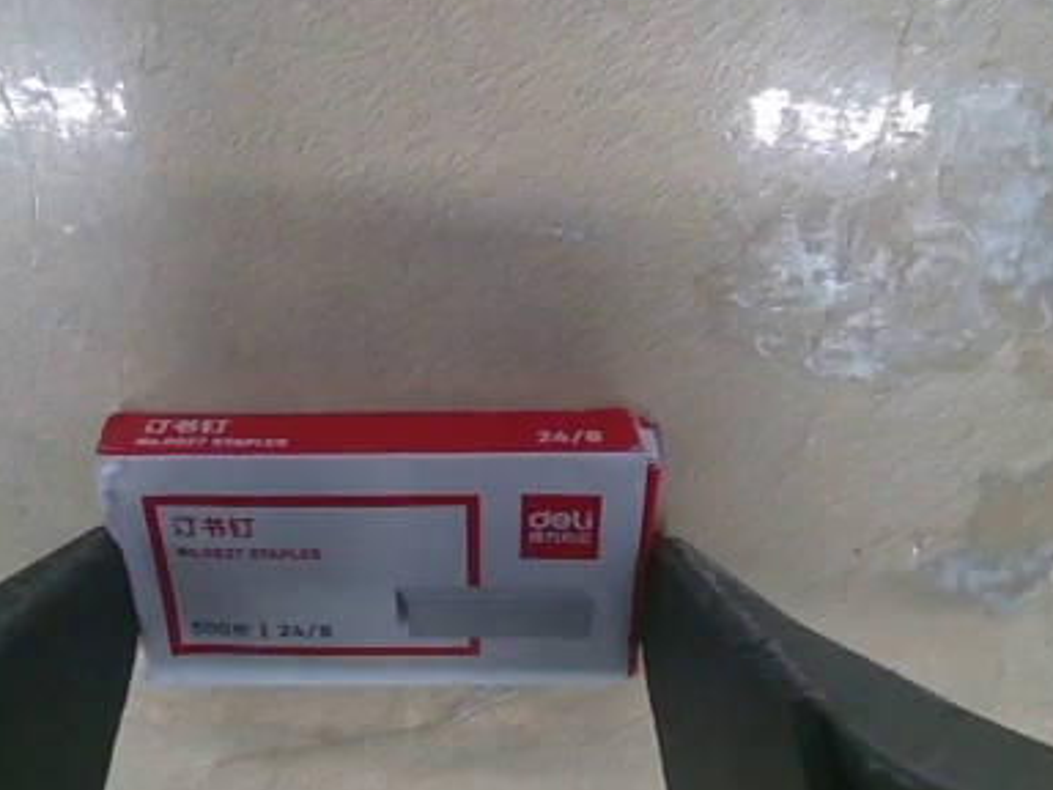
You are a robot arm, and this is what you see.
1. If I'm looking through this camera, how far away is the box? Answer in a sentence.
The camera is 5.4 inches from the box.
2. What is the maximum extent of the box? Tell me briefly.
Best guess, 2.7 inches.
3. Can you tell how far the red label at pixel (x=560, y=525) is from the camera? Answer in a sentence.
It's about 5.3 inches away.
